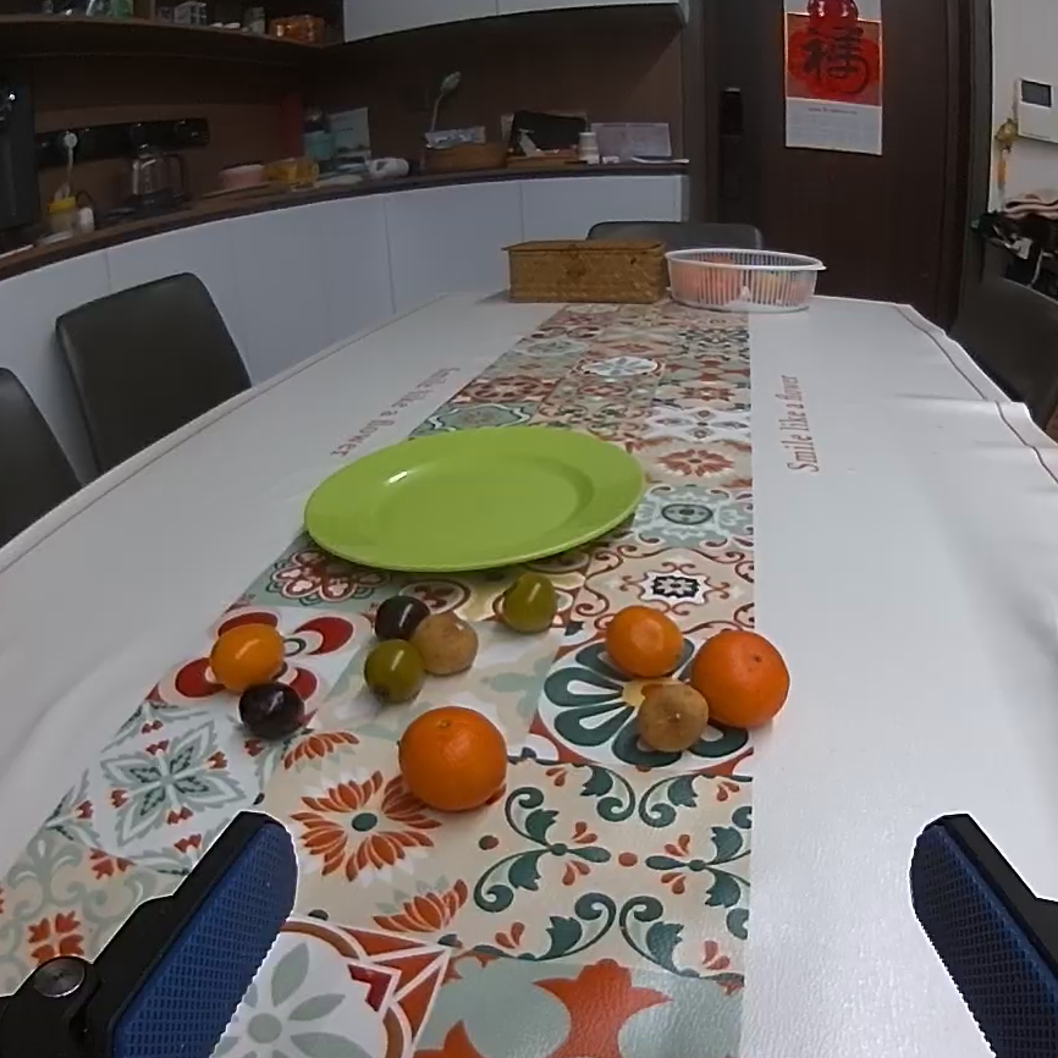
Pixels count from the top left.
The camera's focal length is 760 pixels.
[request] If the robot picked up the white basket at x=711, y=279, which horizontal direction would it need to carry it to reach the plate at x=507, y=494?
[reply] left
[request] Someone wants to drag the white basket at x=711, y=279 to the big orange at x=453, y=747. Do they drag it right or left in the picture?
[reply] left
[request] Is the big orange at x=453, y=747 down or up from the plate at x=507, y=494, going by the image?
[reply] down
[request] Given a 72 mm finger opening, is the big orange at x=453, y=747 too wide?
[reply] no
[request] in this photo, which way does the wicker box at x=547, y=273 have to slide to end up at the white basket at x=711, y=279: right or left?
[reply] right
